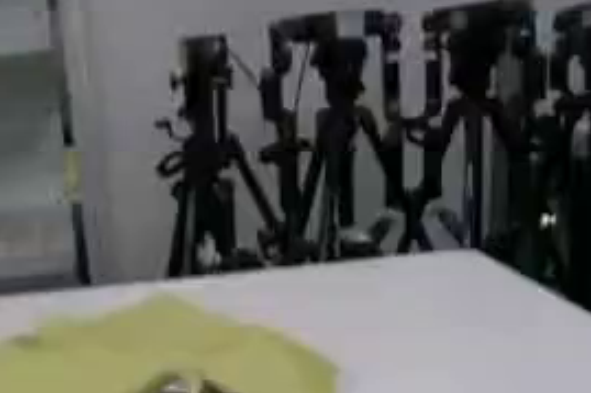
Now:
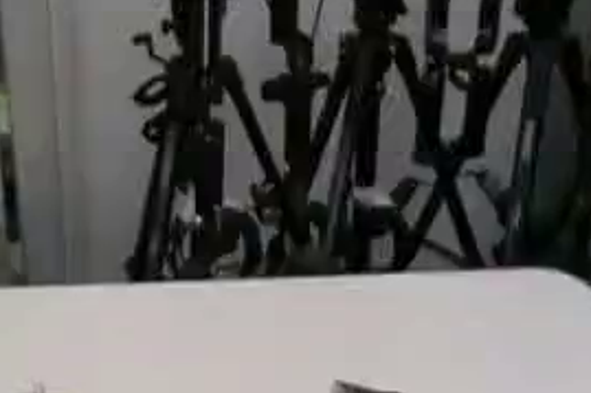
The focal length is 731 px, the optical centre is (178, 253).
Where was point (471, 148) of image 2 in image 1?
[430, 191]
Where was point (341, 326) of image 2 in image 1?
[328, 288]
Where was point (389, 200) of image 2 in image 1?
[368, 237]
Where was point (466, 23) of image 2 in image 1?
[415, 93]
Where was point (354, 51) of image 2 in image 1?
[328, 122]
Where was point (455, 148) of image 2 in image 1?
[417, 191]
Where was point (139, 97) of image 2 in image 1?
[162, 169]
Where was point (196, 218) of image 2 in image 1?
[217, 257]
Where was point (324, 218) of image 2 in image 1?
[316, 253]
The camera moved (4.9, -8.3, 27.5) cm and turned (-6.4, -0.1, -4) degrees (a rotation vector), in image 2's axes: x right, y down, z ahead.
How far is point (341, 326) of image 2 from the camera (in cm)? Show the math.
Same point in image 1: (328, 288)
Lens distortion: small
Without the rotation = (328, 288) rotated by (6.4, 0.1, 4) degrees = (329, 217)
Shift in y = 217 - 326 = -109 px
Pixels from centre = 217 - 253 = -36 px
Depth = (focal length · move down - pixels from centre · move ahead) / shift = (731 · (-8.3) - (-36) · 27.5) / (-109) = (-6067.3 - (-990)) / (-109) = -5077.3 / (-109) = 46.6 cm
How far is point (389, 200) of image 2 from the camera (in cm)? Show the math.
Same point in image 1: (368, 237)
Lens distortion: small
Without the rotation = (368, 237) rotated by (6.4, 0.1, 4) degrees = (374, 168)
Shift in y = 168 - 200 = -32 px
Pixels from centre = 168 - 253 = -85 px
Depth = (focal length · move down - pixels from centre · move ahead) / shift = (731 · (-8.3) - (-85) · 27.5) / (-32) = (-6067.3 - (-2337.5)) / (-32) = -3729.8 / (-32) = 116.6 cm
